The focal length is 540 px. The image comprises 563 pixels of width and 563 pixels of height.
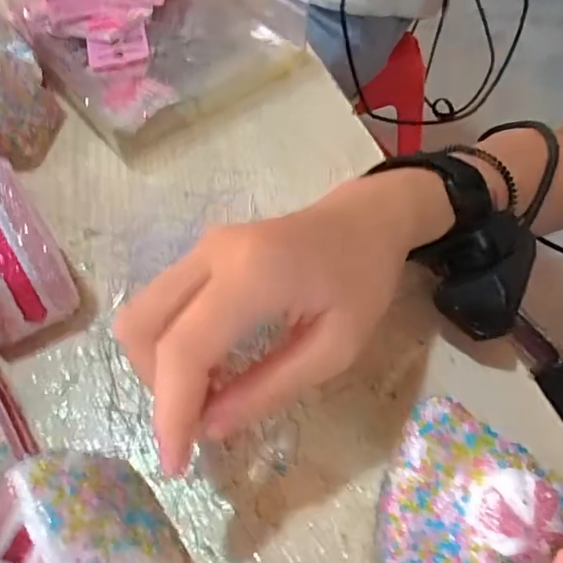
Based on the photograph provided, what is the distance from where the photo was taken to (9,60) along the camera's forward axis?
336 mm

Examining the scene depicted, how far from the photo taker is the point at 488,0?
63.97 inches

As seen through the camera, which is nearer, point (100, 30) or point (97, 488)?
point (97, 488)

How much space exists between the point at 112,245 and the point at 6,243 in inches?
2.98

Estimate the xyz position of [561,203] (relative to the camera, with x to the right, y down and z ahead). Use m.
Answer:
(0.180, -0.052, 0.367)

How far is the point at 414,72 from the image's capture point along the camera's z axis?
34.49 inches

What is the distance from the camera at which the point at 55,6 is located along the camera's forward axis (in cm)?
39.8

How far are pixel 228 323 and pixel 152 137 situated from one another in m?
0.221

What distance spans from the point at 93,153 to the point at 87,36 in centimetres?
9.8

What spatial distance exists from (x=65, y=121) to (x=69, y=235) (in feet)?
0.353

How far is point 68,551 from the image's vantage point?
16.7 centimetres

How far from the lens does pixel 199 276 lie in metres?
0.188

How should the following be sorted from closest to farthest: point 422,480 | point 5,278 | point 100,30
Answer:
point 422,480, point 5,278, point 100,30

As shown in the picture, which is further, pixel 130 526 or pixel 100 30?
pixel 100 30

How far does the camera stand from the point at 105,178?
346 mm

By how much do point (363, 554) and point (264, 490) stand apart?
4.6 centimetres

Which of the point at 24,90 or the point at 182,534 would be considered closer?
the point at 182,534

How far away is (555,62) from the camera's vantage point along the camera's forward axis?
4.584 ft

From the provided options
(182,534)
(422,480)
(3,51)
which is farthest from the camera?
(3,51)

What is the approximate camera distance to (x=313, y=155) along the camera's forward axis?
35.8 centimetres

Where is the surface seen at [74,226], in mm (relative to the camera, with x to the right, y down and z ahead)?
(-130, -35, 325)

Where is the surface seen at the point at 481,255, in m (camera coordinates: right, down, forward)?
(0.089, -0.012, 0.252)

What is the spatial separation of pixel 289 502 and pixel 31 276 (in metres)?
0.162
